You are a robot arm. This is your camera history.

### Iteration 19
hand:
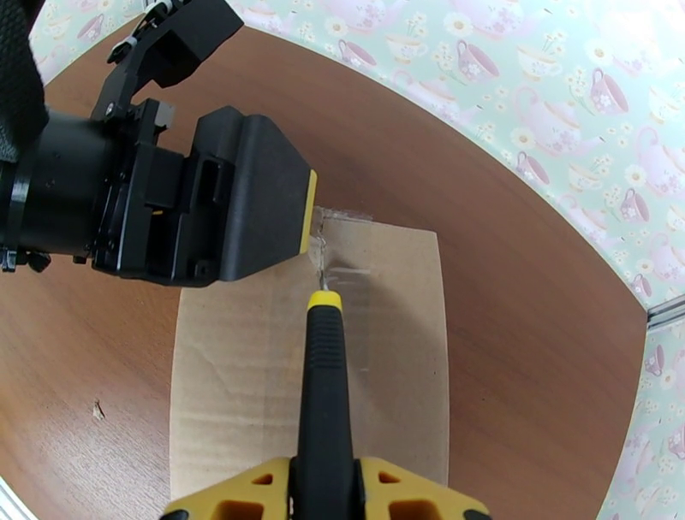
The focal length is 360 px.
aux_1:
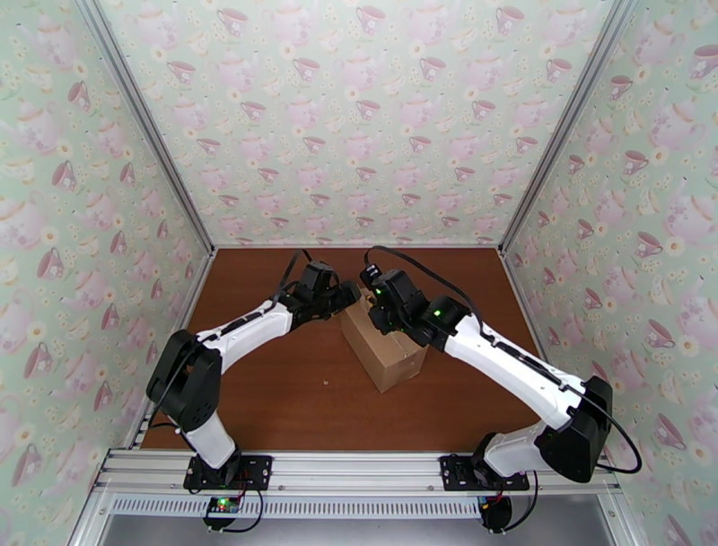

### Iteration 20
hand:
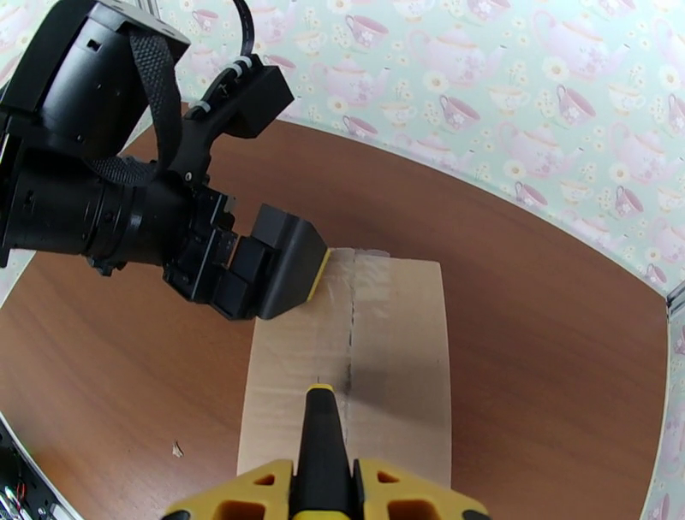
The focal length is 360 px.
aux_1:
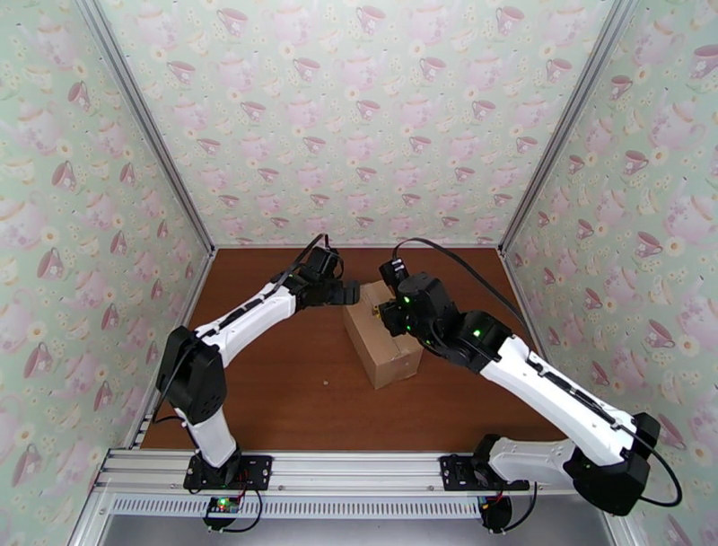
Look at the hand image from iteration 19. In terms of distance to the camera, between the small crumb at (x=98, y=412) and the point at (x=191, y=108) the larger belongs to the point at (x=191, y=108).
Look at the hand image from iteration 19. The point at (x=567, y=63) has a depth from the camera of 29.4 centimetres.
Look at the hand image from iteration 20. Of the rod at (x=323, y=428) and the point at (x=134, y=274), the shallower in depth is the rod at (x=323, y=428).
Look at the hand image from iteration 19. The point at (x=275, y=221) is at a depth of 13.1 centimetres.
